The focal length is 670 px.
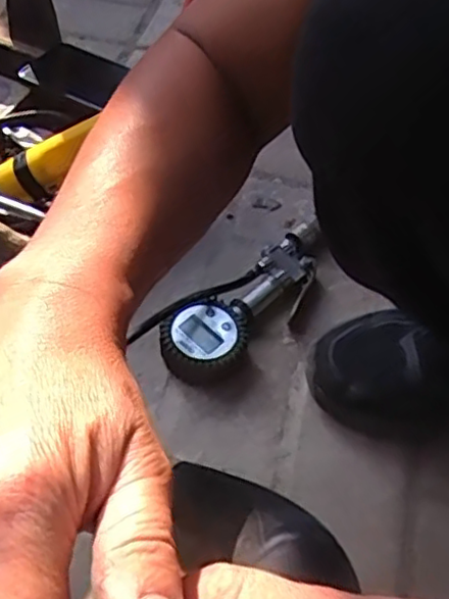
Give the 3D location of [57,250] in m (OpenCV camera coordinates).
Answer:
(-0.065, -0.019, 0.252)

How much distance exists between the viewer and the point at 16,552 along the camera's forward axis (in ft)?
0.55

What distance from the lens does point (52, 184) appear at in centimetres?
59.4

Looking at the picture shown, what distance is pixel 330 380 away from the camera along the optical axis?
0.55 meters

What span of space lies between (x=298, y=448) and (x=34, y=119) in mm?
422

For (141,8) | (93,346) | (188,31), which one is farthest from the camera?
(141,8)

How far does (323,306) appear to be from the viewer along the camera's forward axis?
643mm

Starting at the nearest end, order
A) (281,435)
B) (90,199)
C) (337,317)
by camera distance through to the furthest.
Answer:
(90,199), (281,435), (337,317)

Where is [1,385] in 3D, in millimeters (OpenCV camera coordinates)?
(-67, 26, 199)

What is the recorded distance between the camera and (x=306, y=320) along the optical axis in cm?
63.4

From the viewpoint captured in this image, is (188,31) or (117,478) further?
(188,31)

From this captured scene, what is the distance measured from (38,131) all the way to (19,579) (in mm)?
601

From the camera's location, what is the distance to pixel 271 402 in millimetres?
583

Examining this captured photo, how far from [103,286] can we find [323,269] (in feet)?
1.45

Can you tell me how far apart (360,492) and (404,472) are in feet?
0.14

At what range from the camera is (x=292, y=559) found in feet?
0.79

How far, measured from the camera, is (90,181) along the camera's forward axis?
0.29m

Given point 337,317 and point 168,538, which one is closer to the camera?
point 168,538

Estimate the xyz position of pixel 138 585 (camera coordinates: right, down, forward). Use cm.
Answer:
(-2.1, 6.7, 16.5)

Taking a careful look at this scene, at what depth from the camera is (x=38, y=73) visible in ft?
2.03

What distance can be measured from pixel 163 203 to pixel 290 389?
32.6cm

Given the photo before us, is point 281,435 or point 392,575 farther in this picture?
point 281,435

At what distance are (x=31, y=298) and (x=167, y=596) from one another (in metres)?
0.11
